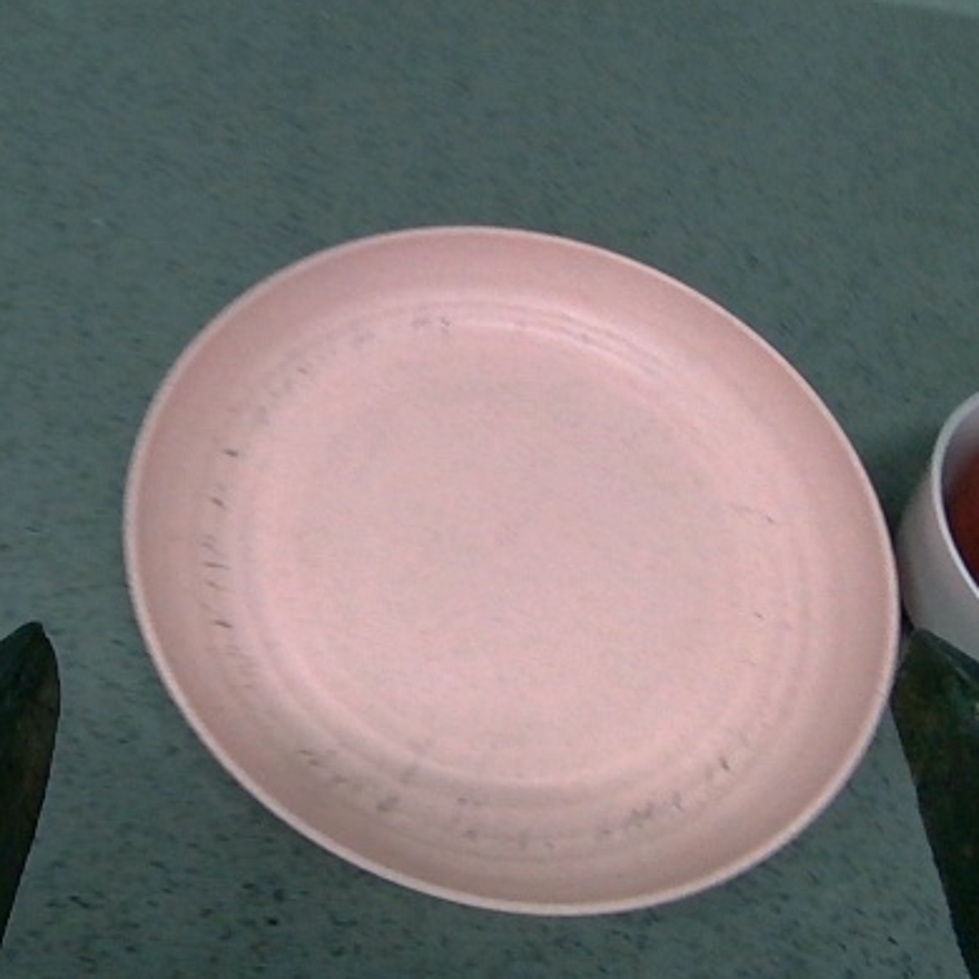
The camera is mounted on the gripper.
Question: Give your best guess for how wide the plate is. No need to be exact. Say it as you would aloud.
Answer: Two hundred eighteen millimetres

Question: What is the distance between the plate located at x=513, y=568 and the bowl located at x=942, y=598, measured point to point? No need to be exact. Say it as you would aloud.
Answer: One hundred twenty-four millimetres

